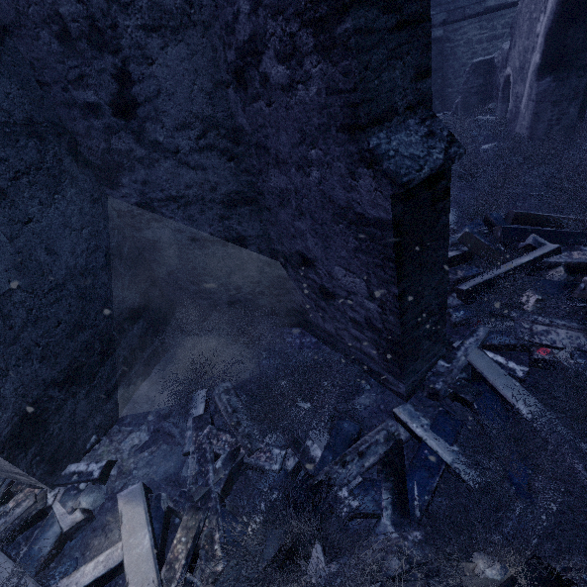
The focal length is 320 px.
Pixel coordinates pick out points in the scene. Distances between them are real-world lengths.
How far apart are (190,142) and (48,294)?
6.61 ft

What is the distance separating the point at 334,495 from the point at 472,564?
917 mm

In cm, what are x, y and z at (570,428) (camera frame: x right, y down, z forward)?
(214, 104, 241)

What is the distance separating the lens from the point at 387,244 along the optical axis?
7.08 ft

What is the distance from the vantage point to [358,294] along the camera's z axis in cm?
274

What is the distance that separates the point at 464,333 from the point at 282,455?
243 cm

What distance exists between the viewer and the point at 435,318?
278 cm

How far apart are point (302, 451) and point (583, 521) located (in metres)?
1.87

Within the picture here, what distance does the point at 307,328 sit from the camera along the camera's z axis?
4132mm

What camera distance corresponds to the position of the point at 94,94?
3.07 m

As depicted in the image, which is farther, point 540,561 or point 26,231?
point 26,231

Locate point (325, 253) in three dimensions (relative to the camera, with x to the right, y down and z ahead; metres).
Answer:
(0.28, -0.35, 2.83)

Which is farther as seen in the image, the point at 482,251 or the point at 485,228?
the point at 485,228

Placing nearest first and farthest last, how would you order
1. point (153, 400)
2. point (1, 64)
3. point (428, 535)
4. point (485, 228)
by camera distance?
point (428, 535), point (1, 64), point (153, 400), point (485, 228)

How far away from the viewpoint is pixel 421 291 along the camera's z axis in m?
2.50

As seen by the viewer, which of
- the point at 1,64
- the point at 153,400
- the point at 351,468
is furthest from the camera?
the point at 153,400

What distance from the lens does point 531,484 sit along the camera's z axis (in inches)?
81.9

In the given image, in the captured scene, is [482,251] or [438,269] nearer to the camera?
[438,269]

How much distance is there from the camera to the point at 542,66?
627 cm

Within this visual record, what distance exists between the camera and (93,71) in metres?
2.94

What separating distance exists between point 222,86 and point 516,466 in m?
3.73

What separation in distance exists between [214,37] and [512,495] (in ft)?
13.1

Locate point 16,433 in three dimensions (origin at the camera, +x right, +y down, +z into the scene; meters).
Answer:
(-2.41, 1.22, 2.77)
